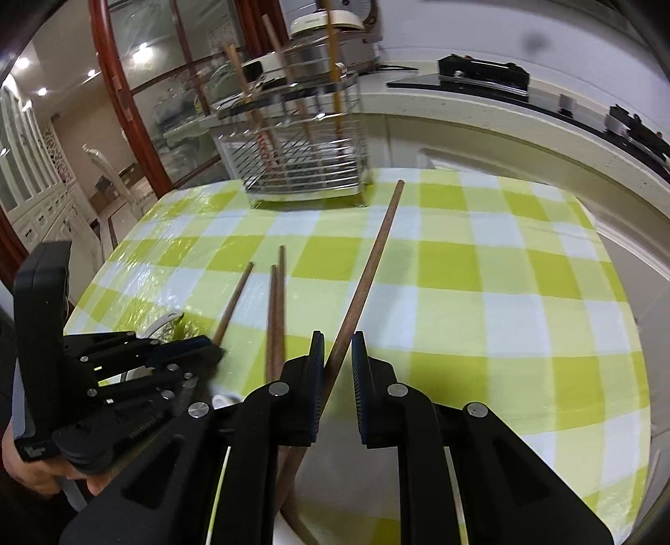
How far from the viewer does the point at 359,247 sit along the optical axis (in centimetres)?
24.6

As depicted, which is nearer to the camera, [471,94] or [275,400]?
[275,400]

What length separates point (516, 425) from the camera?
0.115 m

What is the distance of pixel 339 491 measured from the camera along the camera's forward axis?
0.114 meters

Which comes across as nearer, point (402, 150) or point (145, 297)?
point (145, 297)

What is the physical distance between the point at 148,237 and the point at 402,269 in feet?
1.396

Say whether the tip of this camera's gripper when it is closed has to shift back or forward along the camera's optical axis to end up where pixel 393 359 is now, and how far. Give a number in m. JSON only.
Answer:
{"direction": "forward", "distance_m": 0.039}

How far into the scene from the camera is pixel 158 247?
1.100 ft

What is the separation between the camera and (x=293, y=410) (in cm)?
7.3

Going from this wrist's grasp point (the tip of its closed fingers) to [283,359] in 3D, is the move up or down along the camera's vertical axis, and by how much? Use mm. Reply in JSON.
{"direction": "down", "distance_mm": 23}

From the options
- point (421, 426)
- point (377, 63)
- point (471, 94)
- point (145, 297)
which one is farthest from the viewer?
point (377, 63)

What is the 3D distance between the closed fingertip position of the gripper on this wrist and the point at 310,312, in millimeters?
81

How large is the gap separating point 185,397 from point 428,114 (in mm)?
447

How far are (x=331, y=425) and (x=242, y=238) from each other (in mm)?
233

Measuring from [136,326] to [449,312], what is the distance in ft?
1.065

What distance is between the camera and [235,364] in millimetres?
184

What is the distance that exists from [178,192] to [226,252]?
0.340 metres

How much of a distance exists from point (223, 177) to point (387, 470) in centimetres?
131.5

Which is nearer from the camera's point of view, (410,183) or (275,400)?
(275,400)

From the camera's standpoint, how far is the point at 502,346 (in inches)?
6.06

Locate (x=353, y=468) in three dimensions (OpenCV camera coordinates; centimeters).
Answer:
(1.0, 11.3, 12.3)

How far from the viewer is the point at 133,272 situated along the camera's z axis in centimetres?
30.8

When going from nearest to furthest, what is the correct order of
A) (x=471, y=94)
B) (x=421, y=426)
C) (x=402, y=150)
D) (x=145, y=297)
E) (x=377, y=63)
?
(x=421, y=426) → (x=145, y=297) → (x=471, y=94) → (x=402, y=150) → (x=377, y=63)

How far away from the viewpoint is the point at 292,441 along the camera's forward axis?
0.065 m

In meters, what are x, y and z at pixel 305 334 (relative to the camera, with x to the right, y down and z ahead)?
(-0.023, 0.043, 0.193)

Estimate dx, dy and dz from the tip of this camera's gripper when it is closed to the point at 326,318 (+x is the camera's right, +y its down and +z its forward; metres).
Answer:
(-0.009, -0.004, 0.070)

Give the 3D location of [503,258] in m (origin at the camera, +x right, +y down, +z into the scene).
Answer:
(0.155, -0.018, 0.205)
